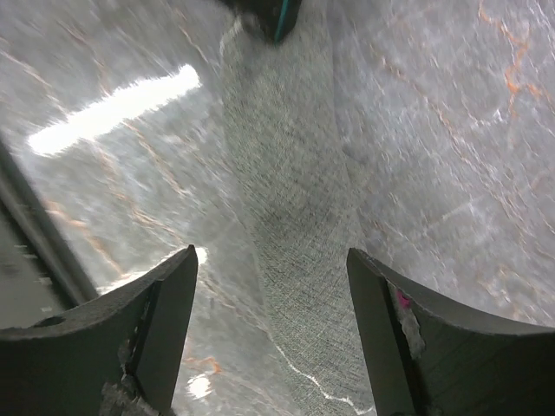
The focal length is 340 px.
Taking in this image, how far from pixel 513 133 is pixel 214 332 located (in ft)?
0.79

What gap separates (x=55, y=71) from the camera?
0.19 meters

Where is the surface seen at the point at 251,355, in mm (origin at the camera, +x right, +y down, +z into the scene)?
(-16, 101, 233)

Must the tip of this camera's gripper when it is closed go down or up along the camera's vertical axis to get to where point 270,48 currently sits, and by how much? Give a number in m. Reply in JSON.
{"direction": "up", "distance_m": 0.102}

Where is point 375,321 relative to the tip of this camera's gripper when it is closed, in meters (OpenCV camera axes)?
(0.034, 0.016, -0.038)

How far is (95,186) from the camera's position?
20.0 centimetres

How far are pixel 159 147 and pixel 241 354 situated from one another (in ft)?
0.48

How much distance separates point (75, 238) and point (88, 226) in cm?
1.1

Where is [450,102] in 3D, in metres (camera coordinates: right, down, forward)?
(0.112, -0.068, 0.216)

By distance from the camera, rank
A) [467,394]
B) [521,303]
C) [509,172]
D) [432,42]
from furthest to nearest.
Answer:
[521,303] → [509,172] → [432,42] → [467,394]

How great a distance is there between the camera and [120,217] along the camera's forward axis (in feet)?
0.67

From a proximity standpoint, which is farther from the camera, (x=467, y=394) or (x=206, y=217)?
(x=206, y=217)

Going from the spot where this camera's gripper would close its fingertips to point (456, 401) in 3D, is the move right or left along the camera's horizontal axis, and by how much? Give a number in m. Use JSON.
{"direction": "right", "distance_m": 0.037}

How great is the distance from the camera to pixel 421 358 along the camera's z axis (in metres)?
0.08

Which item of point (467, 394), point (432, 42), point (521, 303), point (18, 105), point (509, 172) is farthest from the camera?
point (521, 303)

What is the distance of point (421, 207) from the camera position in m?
0.23

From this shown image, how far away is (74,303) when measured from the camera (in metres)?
0.21

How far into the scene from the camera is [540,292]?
251mm

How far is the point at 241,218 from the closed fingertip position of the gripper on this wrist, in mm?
69

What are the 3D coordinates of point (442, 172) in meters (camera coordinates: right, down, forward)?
(0.111, -0.024, 0.224)

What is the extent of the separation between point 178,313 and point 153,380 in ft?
0.09

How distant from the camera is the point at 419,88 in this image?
0.21 meters

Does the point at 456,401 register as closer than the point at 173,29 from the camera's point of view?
Yes

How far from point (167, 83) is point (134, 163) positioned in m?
0.05

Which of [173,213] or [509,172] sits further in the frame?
[509,172]

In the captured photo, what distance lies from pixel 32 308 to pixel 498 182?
1.032 ft

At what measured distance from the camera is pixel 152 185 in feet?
0.67
